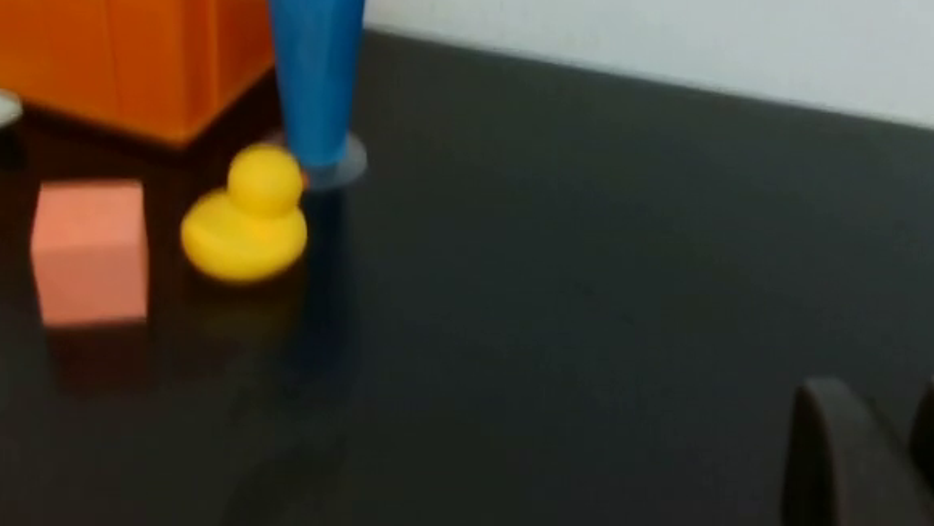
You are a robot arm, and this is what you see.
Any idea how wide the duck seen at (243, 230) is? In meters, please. 0.055
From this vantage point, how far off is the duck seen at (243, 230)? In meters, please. 0.391
